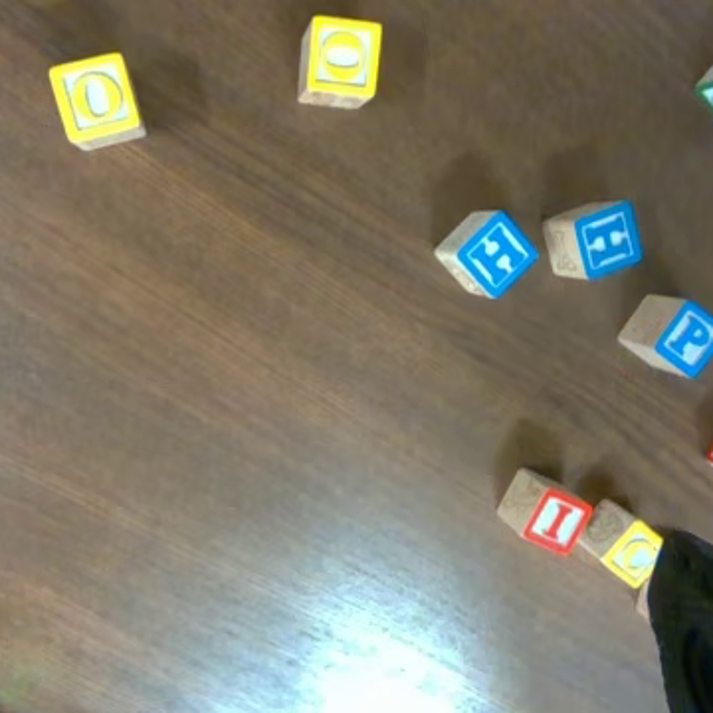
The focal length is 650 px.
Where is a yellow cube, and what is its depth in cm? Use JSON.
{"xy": [94, 96], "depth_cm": 26.2}
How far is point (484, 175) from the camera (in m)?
0.322
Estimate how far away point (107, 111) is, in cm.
26.4
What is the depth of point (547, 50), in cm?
31.4
